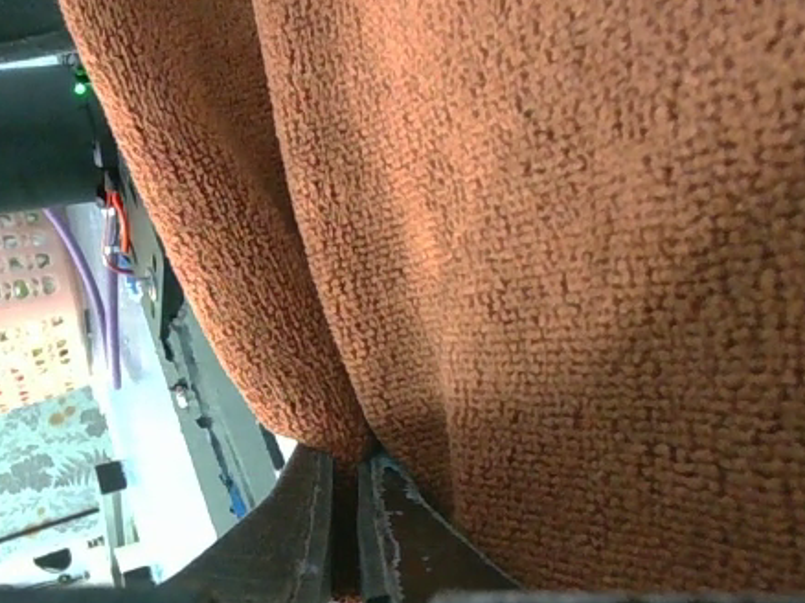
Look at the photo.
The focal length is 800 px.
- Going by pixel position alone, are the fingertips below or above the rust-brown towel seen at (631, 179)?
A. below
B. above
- A.
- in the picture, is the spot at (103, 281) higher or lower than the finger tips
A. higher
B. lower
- A.
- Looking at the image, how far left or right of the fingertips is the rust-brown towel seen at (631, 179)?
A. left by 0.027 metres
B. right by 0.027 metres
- B.
